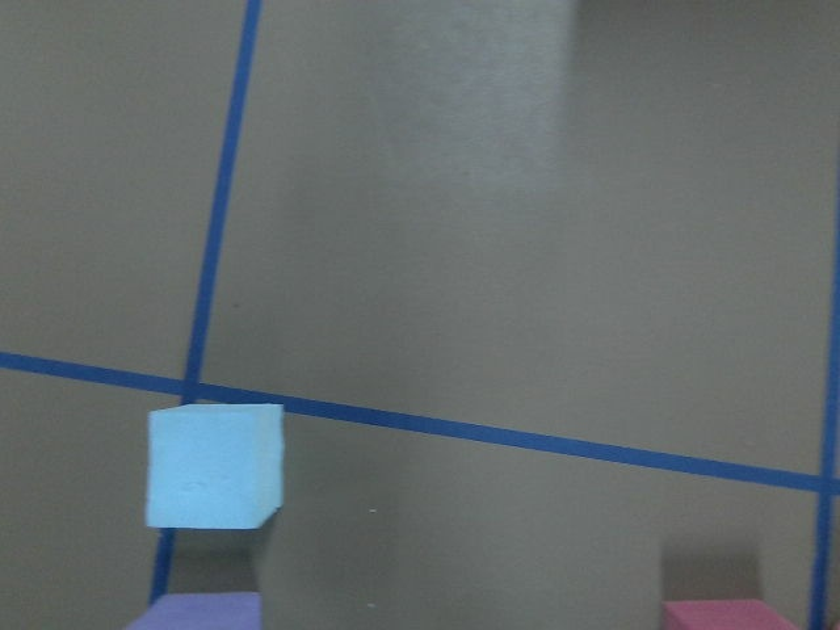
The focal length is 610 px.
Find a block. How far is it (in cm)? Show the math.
Location: (214, 453)
Endpoints: (150, 466), (281, 466)
Apparent size = 281 - 150 = 131 px
Physical size ≈ 7.7 cm
Depth = focal length * physical size / apparent size = 610 * 7.7 / 131 = 35.9 cm
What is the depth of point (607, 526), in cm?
39.0
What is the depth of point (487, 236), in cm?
40.9
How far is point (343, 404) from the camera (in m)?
0.399
